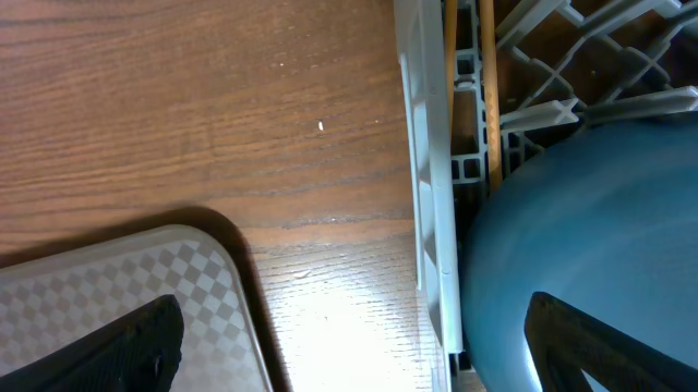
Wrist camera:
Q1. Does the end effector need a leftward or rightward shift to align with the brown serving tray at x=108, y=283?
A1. left

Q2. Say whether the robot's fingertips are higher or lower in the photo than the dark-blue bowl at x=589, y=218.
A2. lower

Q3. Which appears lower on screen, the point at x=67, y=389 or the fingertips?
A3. the point at x=67, y=389

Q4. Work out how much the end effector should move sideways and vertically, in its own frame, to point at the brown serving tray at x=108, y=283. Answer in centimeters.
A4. 19.9 to the left, then 11.8 down

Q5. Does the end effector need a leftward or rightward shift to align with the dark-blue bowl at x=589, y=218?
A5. right

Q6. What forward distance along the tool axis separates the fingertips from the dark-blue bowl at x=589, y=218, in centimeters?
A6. 6.0

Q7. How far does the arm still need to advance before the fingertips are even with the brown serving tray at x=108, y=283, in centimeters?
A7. 16.2

